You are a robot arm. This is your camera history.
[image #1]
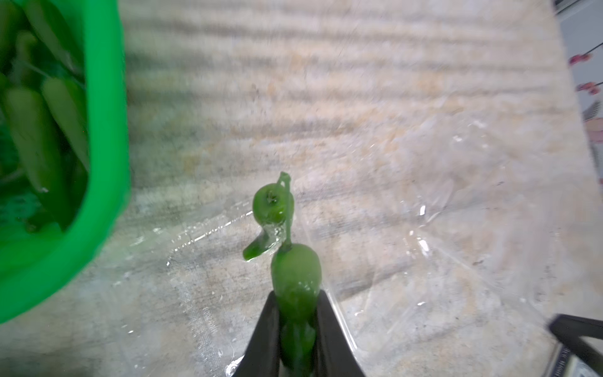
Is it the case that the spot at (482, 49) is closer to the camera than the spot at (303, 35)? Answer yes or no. no
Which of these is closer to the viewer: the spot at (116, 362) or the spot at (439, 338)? the spot at (116, 362)
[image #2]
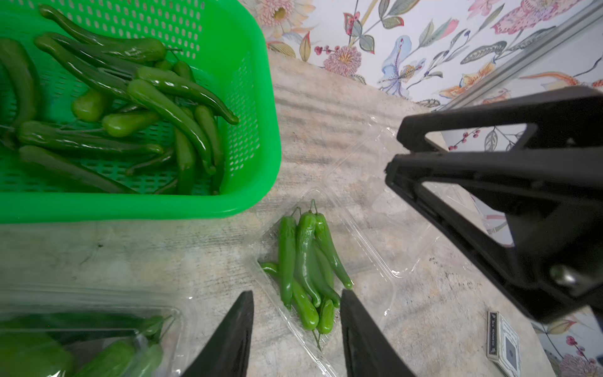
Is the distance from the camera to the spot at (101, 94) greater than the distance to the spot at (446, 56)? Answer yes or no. no
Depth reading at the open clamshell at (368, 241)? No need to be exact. 350 millimetres
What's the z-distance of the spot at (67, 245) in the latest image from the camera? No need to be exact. 180 millimetres
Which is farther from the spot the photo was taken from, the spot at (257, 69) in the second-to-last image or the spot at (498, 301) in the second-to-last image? the spot at (498, 301) in the second-to-last image
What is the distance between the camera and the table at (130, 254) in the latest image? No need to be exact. 198 millimetres
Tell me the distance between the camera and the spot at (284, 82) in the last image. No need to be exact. 394 millimetres
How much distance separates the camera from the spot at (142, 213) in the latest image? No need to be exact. 133 millimetres
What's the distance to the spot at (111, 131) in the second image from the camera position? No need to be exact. 198 millimetres
